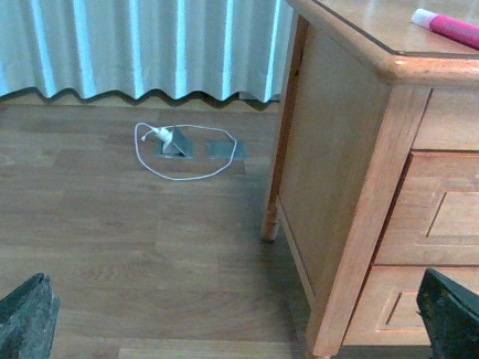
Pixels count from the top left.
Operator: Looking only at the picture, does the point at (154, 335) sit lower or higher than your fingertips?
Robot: lower
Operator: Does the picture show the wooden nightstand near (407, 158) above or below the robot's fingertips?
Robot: above
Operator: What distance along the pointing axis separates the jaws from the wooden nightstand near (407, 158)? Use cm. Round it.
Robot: 32
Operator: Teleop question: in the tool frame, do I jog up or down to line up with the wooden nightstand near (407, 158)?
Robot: down
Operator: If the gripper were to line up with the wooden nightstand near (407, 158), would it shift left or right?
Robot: right
